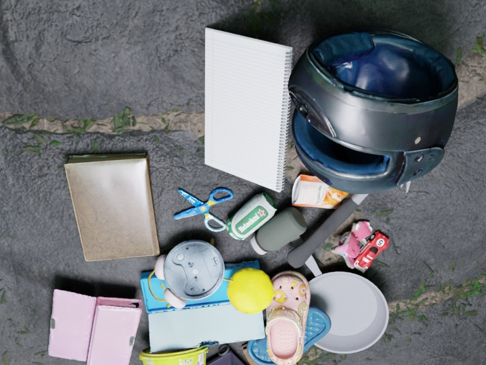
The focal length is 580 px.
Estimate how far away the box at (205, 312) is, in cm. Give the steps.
Opposite edges: (148, 325), (263, 313)
Physical size: about 24.2 cm
Size in pixels = sqrt((263 - 148)^2 + (325 - 313)^2) = 116 px
Distance = focal length * physical size / size in pixels = 580 * 24.2 / 116 = 121.0 cm
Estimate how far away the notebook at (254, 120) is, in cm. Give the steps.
Opposite edges: (248, 37), (242, 179)
Physical size: about 24.1 cm
Size in pixels = sqrt((248 - 242)^2 + (179 - 37)^2) = 142 px
Distance = focal length * physical size / size in pixels = 580 * 24.1 / 142 = 98.4 cm
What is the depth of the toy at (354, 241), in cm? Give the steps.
Opposite edges: (369, 221), (347, 265)
Physical size: about 10.1 cm
Size in pixels = sqrt((369 - 347)^2 + (265 - 221)^2) = 49 px
Distance = focal length * physical size / size in pixels = 580 * 10.1 / 49 = 119.6 cm
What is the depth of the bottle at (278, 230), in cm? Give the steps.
Opposite edges: (252, 247), (303, 217)
Physical size: about 11.7 cm
Size in pixels = sqrt((303 - 252)^2 + (247 - 217)^2) = 59 px
Distance = focal length * physical size / size in pixels = 580 * 11.7 / 59 = 115.0 cm
